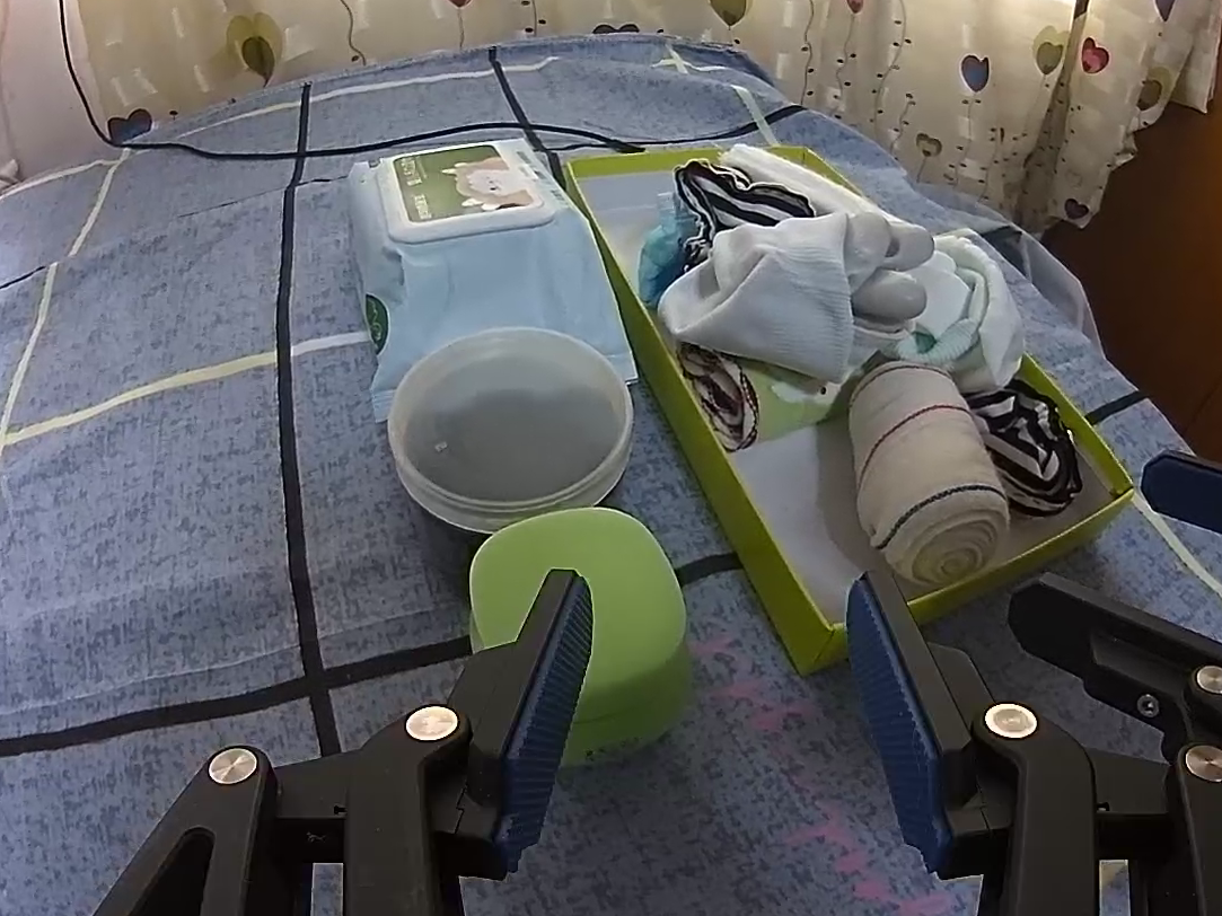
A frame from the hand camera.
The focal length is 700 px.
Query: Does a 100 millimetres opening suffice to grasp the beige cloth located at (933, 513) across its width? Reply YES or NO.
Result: YES.
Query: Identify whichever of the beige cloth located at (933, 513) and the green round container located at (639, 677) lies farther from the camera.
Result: The beige cloth.
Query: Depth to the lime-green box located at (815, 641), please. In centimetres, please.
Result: 19.1 centimetres.
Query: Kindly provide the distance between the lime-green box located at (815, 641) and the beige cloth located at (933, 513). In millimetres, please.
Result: 52 millimetres.
